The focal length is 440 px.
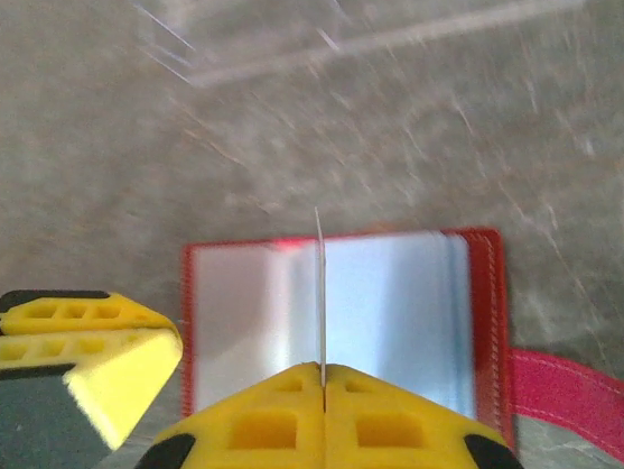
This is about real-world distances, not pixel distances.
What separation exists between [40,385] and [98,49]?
255mm

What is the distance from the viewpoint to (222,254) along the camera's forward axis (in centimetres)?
22.7

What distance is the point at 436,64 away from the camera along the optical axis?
0.170 meters

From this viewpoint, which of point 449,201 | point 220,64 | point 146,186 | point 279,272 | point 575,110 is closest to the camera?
point 575,110

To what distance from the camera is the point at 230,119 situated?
0.232 meters

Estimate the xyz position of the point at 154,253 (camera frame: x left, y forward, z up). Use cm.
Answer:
(9.2, 25.9, -1.1)

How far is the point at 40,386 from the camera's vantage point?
0.142m

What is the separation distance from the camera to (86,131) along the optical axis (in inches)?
12.23

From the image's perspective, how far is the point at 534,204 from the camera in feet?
0.483

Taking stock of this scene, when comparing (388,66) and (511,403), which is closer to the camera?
(511,403)

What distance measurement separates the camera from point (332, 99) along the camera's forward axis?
0.646ft

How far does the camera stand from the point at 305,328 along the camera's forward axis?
7.37 inches

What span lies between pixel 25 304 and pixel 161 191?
0.331 feet

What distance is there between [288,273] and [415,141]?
0.260 feet

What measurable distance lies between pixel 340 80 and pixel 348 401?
6.13 inches

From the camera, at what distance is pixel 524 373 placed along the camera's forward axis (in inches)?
5.68

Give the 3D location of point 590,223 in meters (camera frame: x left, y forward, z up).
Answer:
(-0.090, 0.138, 0.003)

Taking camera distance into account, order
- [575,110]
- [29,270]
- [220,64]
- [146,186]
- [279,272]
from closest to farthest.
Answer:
[575,110] < [279,272] < [220,64] < [146,186] < [29,270]

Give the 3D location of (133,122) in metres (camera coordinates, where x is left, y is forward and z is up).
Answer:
(0.113, 0.280, 0.071)

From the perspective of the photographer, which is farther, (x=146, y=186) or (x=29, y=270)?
(x=29, y=270)

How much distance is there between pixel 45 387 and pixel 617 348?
180mm

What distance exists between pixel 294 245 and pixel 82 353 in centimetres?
9.3
